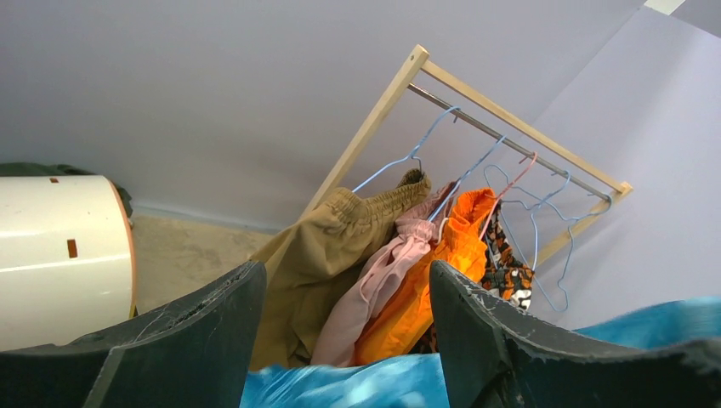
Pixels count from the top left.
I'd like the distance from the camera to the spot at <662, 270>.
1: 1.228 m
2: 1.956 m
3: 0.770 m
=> 3: 0.770 m
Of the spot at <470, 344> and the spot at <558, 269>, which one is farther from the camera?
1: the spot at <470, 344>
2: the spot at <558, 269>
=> 2: the spot at <558, 269>
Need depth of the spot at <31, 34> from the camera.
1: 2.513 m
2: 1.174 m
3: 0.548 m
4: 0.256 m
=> 3: 0.548 m
